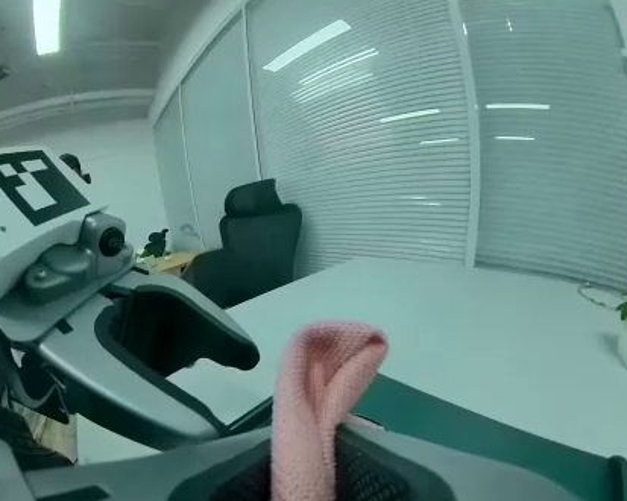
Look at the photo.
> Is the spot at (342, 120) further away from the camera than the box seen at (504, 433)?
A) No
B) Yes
B) Yes
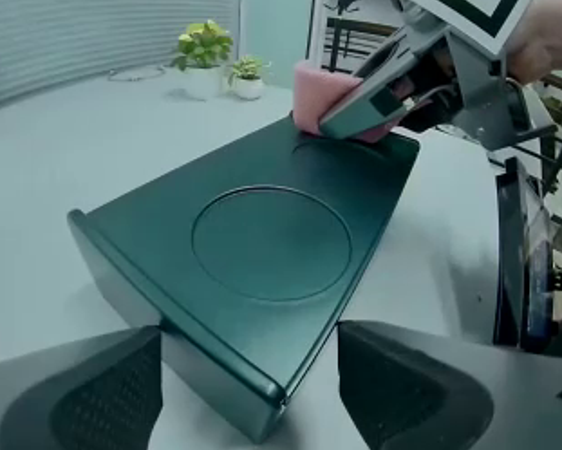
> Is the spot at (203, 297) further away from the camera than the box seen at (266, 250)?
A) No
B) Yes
A) No
